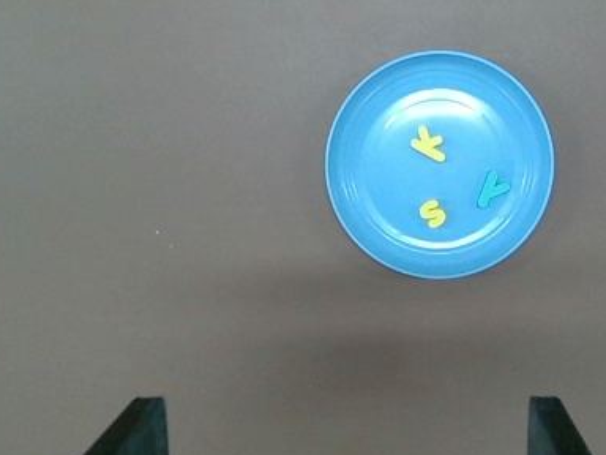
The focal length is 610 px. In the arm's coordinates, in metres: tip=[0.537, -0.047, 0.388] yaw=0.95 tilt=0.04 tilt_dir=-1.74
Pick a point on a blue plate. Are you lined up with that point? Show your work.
Blue plate: at (441, 155)
Spot straight below the gripper: (394, 201)
Offset right in the picture ≈ 0.042 m
Offset up in the picture ≈ 0.041 m
Picture right, in the arm's axes = (cos(yaw), sin(yaw)) = (cos(0.95), sin(0.95)) = (0.582, 0.813)
Picture up, in the arm's axes = (-sin(yaw), cos(yaw)) = (-0.813, 0.582)
Move = offset right × picture right + offset up × picture up = 0.042 × (0.582, 0.813) + 0.041 × (-0.813, 0.582) = (-0.009, 0.058) m
Goal = tip + move = (0.537, -0.047) + (-0.009, 0.058) = (0.528, 0.011) m
Distance to move = √((-0.009)² + 0.058²) = 0.059 m
Lined up (within 0.02 m)? 0.059 ≥ 0.02, so no
